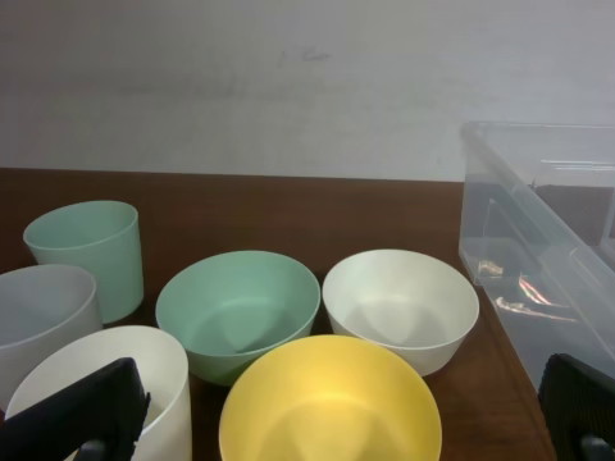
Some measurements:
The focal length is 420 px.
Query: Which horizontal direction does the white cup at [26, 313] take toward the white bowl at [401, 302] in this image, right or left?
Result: Right.
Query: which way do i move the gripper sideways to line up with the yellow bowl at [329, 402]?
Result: Left.
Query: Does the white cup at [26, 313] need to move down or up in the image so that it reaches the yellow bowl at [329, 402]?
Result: Down.
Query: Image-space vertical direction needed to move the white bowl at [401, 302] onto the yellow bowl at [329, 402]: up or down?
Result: Down.
